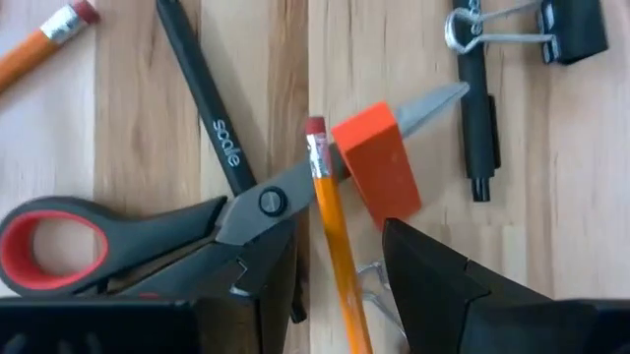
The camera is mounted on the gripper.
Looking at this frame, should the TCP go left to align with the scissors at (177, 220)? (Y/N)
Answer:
Y
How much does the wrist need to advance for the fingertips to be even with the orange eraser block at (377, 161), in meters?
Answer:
0.005 meters along the approach axis.
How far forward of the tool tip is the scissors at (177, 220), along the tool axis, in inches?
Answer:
Close to 0.3 inches.
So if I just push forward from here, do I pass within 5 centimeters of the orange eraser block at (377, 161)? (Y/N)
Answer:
Y
